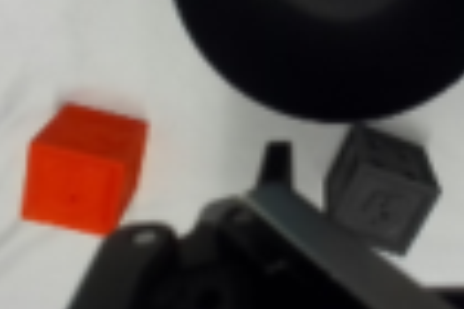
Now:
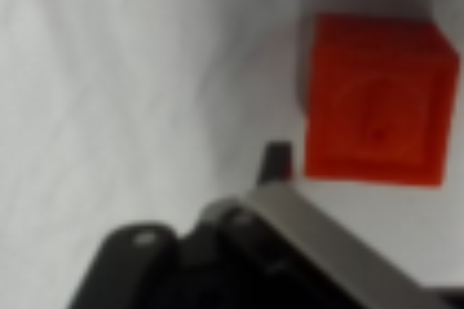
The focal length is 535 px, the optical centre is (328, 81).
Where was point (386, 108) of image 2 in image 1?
[78, 183]
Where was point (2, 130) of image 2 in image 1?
out of view
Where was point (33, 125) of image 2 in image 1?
out of view
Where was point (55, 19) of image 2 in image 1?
out of view
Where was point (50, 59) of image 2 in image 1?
out of view
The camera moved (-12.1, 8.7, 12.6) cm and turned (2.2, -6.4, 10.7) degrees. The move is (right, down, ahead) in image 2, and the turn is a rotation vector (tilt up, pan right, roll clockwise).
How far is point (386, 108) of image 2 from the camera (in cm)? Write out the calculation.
In image 1: (78, 183)
Lens distortion: small
Without the rotation = (78, 183) rotated by (-2.2, 6.4, -10.7) degrees = (169, 238)
Disparity in x = 169 − 386 = -217 px
Pixels from centre = 169 − 328 = -159 px
Depth = (focal length × move right − pixels from centre × move ahead) ÷ disparity = (535 × (-12.1) − (-159) × 12.6) ÷ (-217) = (-6473.5 − (-2003.4)) ÷ (-217) = -4470.1 ÷ (-217) = 20.6 cm
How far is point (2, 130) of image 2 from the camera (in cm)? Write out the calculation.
In image 1: out of view, so can't triangulate
Estimated depth ≈ 25.8 cm
